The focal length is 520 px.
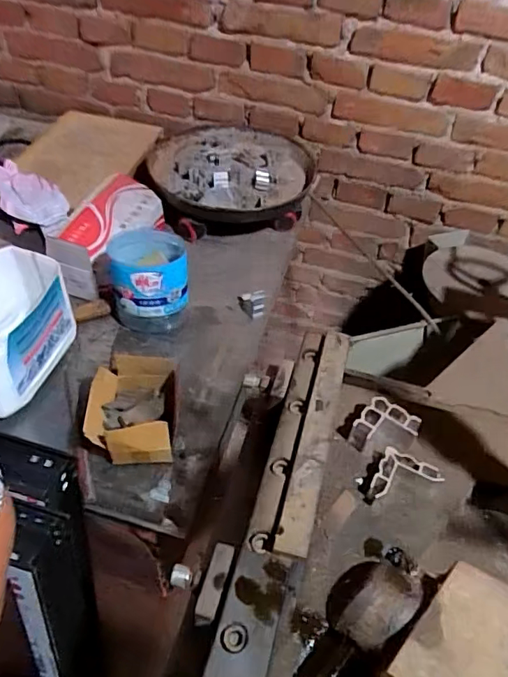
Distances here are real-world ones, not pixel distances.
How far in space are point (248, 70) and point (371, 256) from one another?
1.637 feet

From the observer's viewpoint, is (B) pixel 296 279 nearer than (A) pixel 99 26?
No

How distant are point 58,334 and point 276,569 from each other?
481 mm

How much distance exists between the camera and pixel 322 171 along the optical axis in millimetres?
1160

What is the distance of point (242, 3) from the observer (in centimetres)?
95.0

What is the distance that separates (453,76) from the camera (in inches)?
38.45

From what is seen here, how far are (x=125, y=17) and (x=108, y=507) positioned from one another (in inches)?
36.79

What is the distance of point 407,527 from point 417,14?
892mm

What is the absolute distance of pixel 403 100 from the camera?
3.361 ft

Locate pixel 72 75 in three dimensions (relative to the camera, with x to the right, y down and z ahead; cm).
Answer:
(-40.4, -58.8, 116.5)

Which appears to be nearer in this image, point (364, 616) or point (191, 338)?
point (364, 616)

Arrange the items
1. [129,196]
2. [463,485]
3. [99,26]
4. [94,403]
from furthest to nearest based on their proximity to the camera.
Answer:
[99,26]
[129,196]
[94,403]
[463,485]

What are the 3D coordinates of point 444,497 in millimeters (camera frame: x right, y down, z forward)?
(180, 150, 494)

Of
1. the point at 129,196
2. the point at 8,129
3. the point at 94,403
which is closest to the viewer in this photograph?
the point at 94,403

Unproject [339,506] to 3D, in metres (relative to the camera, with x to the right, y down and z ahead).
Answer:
(0.079, 0.154, 0.480)

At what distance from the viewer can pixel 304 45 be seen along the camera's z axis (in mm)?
1002

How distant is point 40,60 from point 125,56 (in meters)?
0.230

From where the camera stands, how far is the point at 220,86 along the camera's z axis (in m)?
1.098

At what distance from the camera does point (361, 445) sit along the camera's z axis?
0.528 metres

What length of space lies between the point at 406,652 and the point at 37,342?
1.870 ft

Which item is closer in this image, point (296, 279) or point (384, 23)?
point (384, 23)

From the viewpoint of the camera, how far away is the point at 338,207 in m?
1.209

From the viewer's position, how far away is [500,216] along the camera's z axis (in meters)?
1.136
